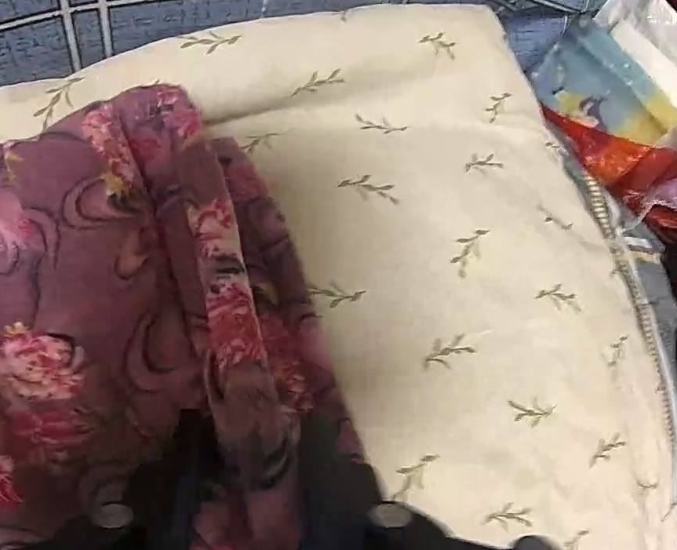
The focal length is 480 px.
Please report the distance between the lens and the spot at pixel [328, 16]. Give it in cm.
20.0 cm

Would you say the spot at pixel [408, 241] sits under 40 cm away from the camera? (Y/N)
Y

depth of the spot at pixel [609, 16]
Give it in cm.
27.1 cm

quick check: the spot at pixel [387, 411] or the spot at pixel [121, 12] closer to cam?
the spot at pixel [121, 12]

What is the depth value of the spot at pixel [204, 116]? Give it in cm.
20.3 cm

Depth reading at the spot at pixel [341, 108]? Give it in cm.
22.8 cm

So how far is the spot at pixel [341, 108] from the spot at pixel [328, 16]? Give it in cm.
4.7 cm

